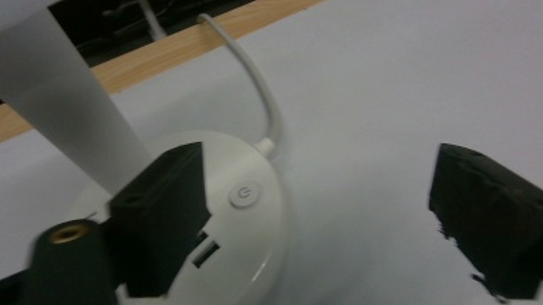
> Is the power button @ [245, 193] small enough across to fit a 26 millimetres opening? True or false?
True
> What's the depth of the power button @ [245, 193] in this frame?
Approximately 15.6 centimetres
